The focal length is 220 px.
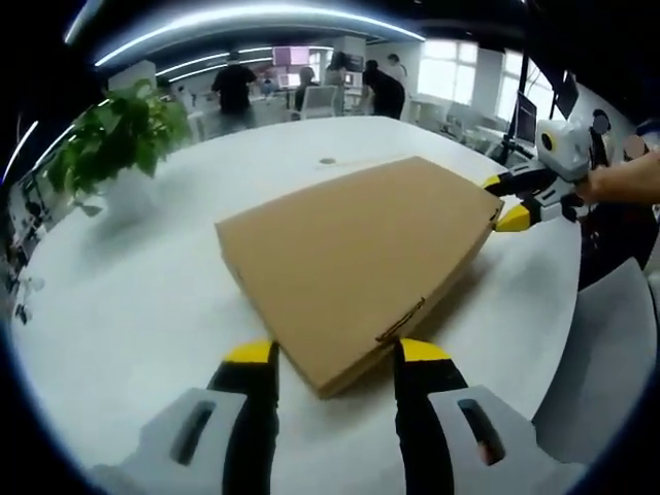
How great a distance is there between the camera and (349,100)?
320.6 cm

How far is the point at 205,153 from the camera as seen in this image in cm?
61.3

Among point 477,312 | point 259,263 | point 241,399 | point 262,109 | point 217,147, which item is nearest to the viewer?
point 241,399

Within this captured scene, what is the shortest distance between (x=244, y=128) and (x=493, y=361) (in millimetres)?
2996

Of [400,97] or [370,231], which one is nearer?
[370,231]

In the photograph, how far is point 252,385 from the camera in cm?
6.8

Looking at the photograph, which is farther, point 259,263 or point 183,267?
point 183,267

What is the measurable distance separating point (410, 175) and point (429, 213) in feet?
0.230

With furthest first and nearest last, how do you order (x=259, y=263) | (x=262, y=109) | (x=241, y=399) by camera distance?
(x=262, y=109) > (x=259, y=263) > (x=241, y=399)

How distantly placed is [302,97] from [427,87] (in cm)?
374.8

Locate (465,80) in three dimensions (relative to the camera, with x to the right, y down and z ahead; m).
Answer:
(2.769, -3.581, 3.079)

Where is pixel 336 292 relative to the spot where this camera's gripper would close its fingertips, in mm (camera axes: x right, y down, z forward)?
(2, -26, -9)

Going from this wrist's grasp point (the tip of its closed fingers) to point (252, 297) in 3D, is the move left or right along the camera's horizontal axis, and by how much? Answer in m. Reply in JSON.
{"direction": "left", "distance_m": 0.046}

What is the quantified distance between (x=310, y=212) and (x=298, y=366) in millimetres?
112

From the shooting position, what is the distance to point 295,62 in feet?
7.653

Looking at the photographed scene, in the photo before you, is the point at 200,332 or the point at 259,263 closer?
the point at 259,263

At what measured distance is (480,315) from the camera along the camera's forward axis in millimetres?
205

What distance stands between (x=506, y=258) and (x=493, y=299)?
10.4 centimetres

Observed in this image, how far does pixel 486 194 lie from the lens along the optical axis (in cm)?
21.9

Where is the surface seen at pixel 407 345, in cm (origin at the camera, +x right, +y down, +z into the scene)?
(3.5, 5.0, 9.8)

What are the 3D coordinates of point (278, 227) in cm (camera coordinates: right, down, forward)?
(-4.2, -1.3, 15.2)

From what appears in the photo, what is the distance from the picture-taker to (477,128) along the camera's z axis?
1.797 m

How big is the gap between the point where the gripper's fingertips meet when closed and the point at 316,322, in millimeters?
26

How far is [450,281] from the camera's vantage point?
138 mm

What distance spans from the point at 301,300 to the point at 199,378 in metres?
0.150

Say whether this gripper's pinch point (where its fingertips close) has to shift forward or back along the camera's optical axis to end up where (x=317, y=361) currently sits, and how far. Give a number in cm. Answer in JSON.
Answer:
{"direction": "back", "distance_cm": 3.5}

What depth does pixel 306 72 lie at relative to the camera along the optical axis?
81.21 inches
